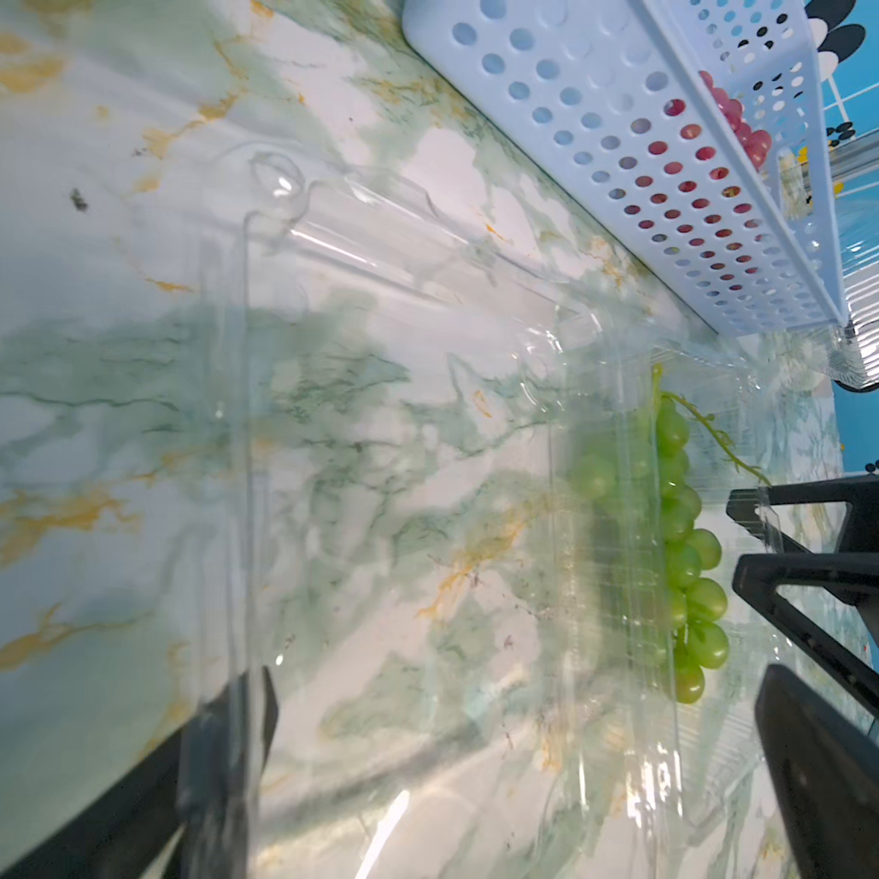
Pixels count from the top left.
* **alignment offset from the tool axis to the basket @ (579, 75):** Right 28 millimetres, up 111 millimetres
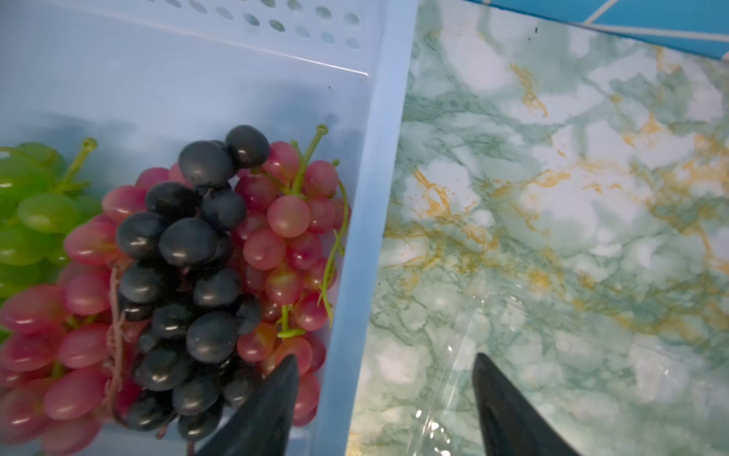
* **alignment offset from the tool axis to the stem @ (305, 163):** Left 40 millimetres, up 54 millimetres
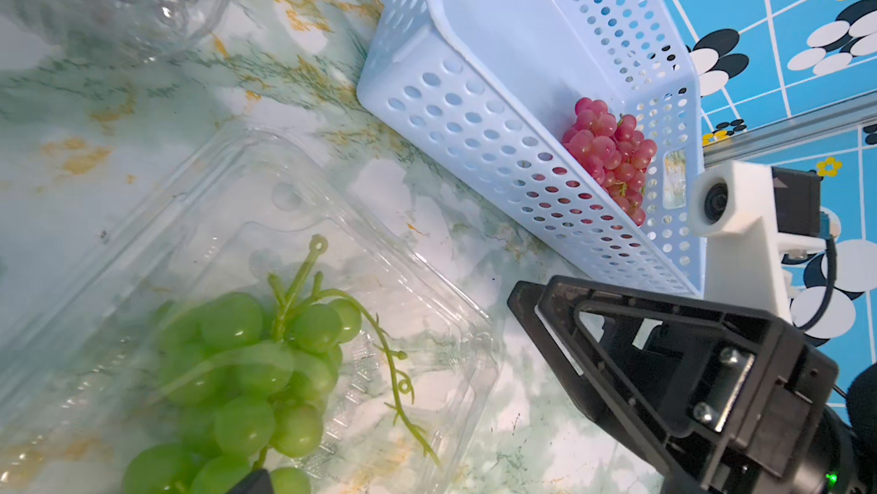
* **alignment offset from the tool axis to the basket @ (523, 23):** Right 58 millimetres, up 111 millimetres
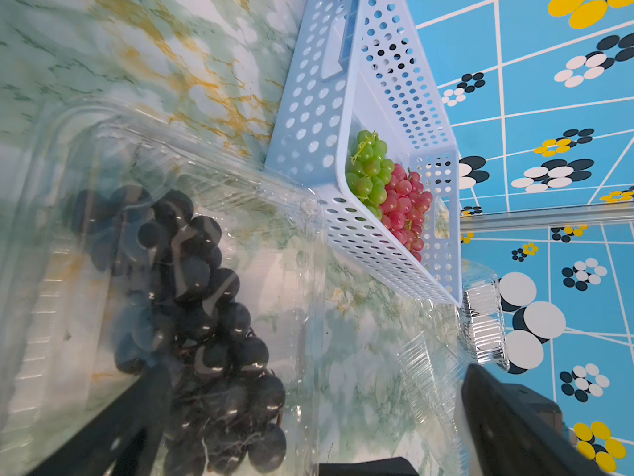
* **alignment offset from the tool axis to the basket @ (345, 102):** Right 23 millimetres, up 59 millimetres
